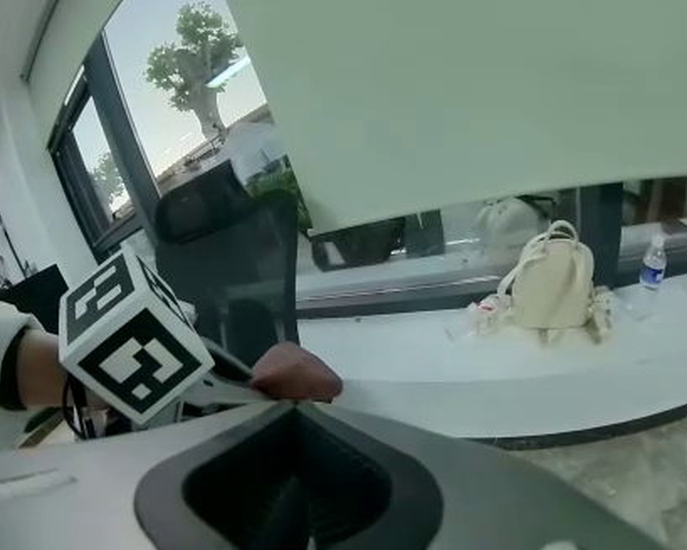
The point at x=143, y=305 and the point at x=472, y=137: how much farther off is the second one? Approx. 40.4 cm
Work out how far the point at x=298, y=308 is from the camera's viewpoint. Approx. 104.0 cm
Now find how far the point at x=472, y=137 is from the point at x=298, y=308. Approx. 84.3 cm
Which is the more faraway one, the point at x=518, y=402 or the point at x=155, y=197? The point at x=155, y=197
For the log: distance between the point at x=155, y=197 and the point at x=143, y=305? Approx. 127.9 cm
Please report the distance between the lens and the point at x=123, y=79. Approx. 71.3 cm
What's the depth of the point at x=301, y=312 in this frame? Approx. 103.6 cm
